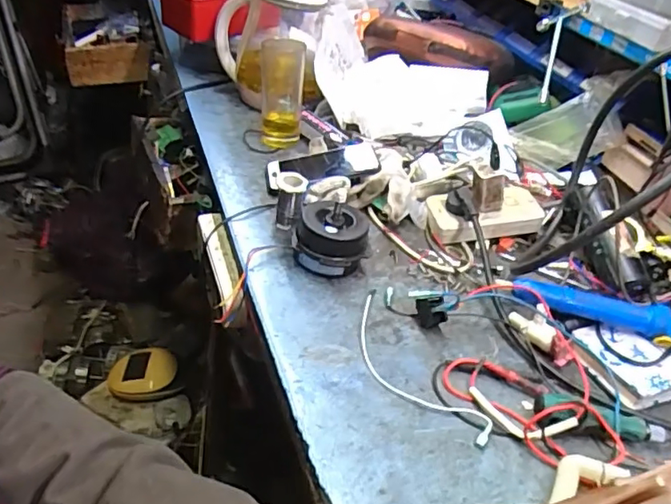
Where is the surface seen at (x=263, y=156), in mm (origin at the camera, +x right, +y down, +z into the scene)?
(-111, -146, 879)

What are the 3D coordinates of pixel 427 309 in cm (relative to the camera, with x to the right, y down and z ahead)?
(9.8, 6.1, 61.7)

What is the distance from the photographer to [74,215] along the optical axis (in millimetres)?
1743

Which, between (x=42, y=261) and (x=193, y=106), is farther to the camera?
(x=42, y=261)

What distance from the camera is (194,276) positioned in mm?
1468

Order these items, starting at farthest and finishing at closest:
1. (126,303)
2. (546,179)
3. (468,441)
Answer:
(126,303) → (546,179) → (468,441)

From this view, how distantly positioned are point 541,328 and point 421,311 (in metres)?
0.131

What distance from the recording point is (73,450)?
364mm

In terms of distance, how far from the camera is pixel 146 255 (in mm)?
1554

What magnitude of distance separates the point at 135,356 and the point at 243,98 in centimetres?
73.8

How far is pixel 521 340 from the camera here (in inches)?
24.69

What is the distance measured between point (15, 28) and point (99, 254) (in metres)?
0.756

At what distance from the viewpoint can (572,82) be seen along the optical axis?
3.290 ft

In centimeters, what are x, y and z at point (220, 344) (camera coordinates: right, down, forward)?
(-26.8, 21.4, 134.7)

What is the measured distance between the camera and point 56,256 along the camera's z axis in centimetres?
176.7

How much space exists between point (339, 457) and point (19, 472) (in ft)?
0.774

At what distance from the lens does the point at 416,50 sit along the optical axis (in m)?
1.072

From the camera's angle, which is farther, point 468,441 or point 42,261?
point 42,261

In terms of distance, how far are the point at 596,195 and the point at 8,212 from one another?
1.809 metres

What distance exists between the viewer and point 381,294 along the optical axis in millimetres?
659

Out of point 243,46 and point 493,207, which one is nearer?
point 493,207

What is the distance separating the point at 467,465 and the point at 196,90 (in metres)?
0.815

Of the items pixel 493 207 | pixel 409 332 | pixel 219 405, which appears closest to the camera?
pixel 409 332
